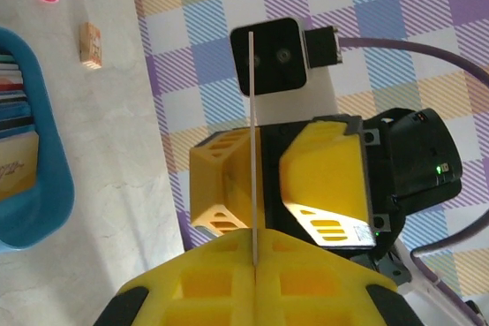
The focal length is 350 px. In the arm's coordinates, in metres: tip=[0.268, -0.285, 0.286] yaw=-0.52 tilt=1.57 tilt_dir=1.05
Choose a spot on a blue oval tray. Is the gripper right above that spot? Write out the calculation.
Blue oval tray: at (14, 223)
Where the gripper would land: left of the picture
Gap right in the picture ~ 0.089 m
Gap up in the picture ~ 0.172 m
Picture right, in the arm's axes = (cos(yaw), sin(yaw)) = (cos(-0.52), sin(-0.52)) = (0.868, -0.497)
Picture up, in the arm's axes = (-sin(yaw), cos(yaw)) = (0.497, 0.868)
Move = gap right * picture right + gap up * picture up = 0.089 * (0.868, -0.497) + 0.172 * (0.497, 0.868) = (0.163, 0.105) m
New position = tip + move = (0.268, -0.285) + (0.163, 0.105) = (0.431, -0.180) m
Length of the move = sqrt(0.163**2 + 0.105**2) = 0.194 m
Lined up (within 0.02 m)? 0.194 >= 0.02, so no
